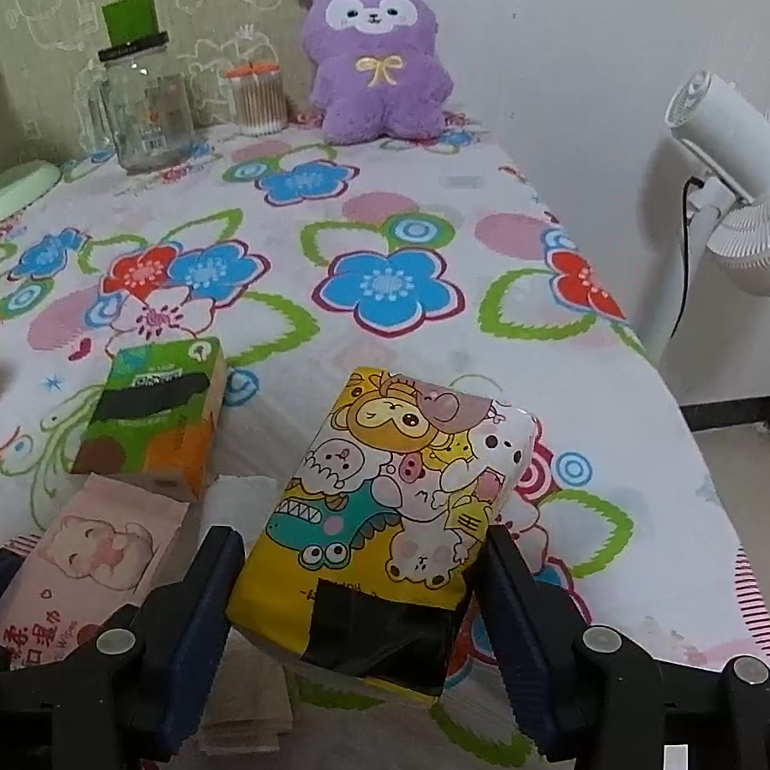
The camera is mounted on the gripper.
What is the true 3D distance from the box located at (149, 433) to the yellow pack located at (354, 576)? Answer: 12.0 cm
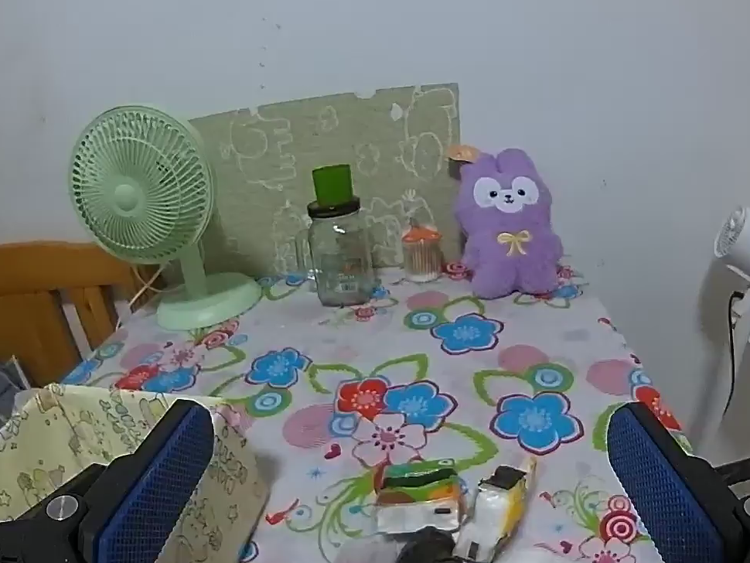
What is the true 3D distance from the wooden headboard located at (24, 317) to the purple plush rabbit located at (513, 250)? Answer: 104.2 cm
